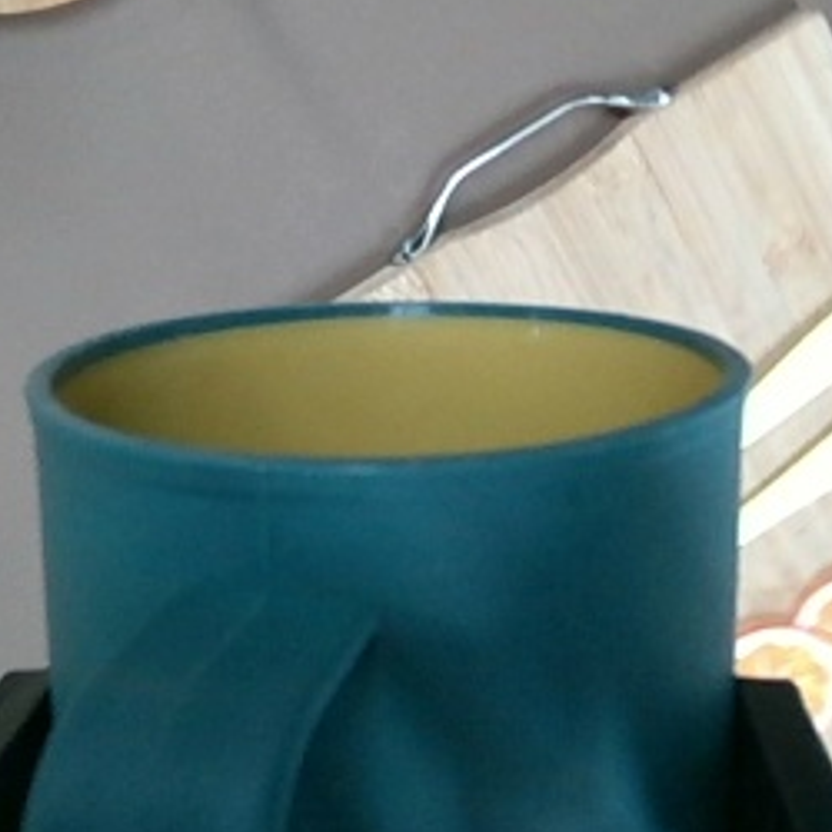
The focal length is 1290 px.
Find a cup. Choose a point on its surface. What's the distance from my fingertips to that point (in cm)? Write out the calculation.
Where the fingertips would meet: at (398, 768), depth ≈ 16.4 cm
Cup: at (384, 773), depth ≈ 11.1 cm
Forward = object depth − fingertip depth = 11.1 − 16.4 = -5.3 cm
Right of the fingertips ≈ 0.2 cm
Down from the fingertips ≈ -2.0 cm
Total distance = √(forward² + right² + down²) = √((-5.3)² + 0.2² + (-2.0)²) = 5.7 cm
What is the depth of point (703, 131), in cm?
45.9
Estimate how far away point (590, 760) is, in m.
0.12
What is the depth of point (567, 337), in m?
0.17
